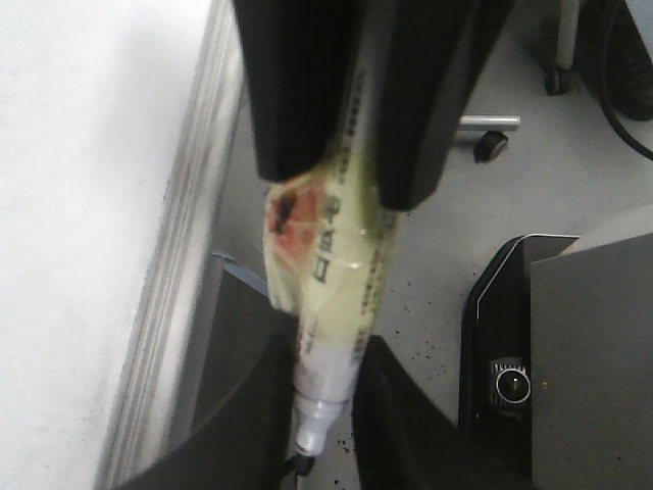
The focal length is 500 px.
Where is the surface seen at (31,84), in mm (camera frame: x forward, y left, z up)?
(168, 98, 46)

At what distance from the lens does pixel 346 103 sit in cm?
8.6

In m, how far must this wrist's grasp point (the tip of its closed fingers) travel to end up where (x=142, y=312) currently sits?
0.09

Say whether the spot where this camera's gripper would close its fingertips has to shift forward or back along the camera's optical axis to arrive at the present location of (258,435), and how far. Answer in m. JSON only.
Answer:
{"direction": "back", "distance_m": 0.043}

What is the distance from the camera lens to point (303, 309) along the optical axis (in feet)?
0.34

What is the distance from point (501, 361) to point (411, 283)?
261 millimetres

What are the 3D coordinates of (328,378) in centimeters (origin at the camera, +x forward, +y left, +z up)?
(10.8, 0.0, -3.3)

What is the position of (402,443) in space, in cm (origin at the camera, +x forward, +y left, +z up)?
(7.3, -1.1, -3.1)

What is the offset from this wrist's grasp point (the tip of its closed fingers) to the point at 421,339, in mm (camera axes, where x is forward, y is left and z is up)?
(850, -182, -187)

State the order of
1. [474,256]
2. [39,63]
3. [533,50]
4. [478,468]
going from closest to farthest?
[478,468] < [39,63] < [474,256] < [533,50]

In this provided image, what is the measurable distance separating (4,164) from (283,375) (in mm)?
124

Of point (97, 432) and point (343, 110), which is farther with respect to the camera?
point (97, 432)

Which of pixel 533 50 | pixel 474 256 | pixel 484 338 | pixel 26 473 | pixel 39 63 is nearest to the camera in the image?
pixel 26 473

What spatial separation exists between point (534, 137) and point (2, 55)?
1.14m

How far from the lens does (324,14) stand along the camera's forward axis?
3.13 inches

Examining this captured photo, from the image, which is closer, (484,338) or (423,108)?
(423,108)

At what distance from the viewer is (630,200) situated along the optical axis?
3.521ft

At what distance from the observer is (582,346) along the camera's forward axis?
2.074 ft

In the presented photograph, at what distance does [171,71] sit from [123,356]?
0.11m

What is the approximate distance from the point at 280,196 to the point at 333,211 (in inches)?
0.52

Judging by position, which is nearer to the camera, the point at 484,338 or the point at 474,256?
the point at 484,338

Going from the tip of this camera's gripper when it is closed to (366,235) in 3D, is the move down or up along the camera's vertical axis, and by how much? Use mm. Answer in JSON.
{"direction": "up", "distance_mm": 31}

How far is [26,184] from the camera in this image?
0.16 m

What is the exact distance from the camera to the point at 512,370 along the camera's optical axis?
77.1 cm

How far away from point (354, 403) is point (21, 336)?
0.11 meters

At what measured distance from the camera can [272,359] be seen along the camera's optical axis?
0.10m

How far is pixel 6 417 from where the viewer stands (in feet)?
0.49
